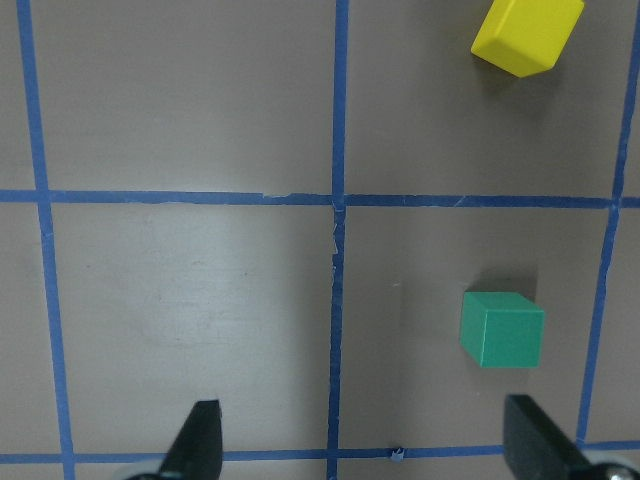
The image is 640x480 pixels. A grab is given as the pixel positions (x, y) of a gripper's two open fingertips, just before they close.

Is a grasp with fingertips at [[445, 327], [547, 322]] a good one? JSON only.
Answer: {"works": true}

